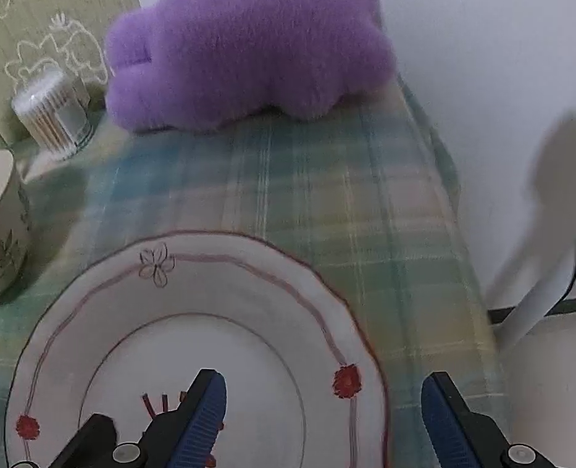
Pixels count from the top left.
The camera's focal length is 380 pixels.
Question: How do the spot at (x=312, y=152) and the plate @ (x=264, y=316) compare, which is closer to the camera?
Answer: the plate @ (x=264, y=316)

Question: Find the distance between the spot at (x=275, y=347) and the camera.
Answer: 0.162m

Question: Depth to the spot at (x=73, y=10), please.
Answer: 0.274m

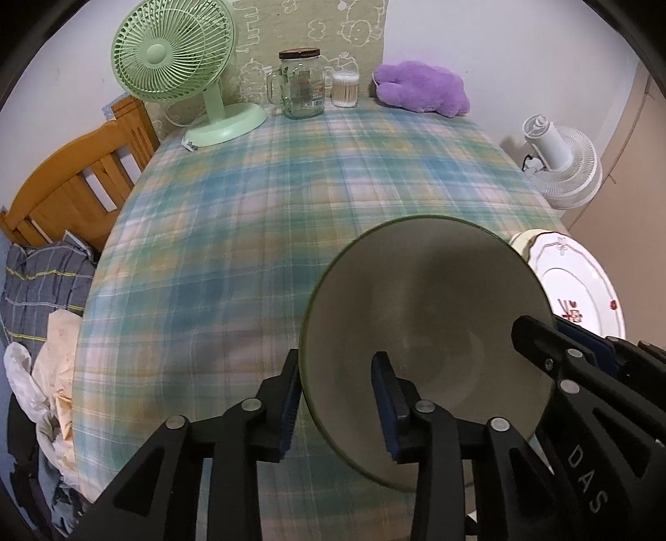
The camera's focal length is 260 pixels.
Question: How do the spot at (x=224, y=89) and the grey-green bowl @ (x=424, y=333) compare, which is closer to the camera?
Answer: the grey-green bowl @ (x=424, y=333)

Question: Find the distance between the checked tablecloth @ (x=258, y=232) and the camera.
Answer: 0.255m

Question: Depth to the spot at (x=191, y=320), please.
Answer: 0.207m

